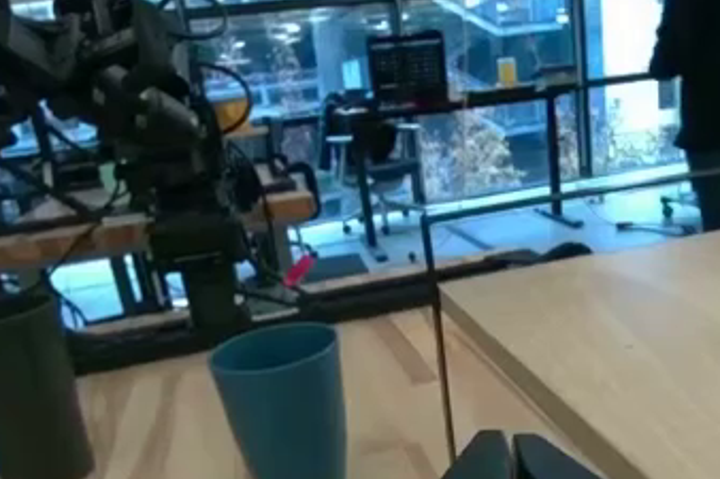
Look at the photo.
If you read the image row by row starting at the top edge, which of the blue cup at (288, 422) or the black cup at (1, 348) comes up first? -> the black cup
If this photo were rotated 90 degrees counterclockwise, would the black cup at (1, 348) be above or below the blue cup at (288, 422)? -> below
If this photo were printed on clear film and viewed from the front, would the blue cup at (288, 422) be on the right or left of the black cup at (1, 348)? -> right
